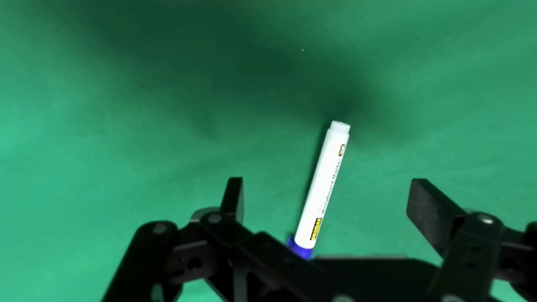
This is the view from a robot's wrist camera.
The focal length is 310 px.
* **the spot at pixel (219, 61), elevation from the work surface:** 0.0 cm.
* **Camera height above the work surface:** 21.5 cm.
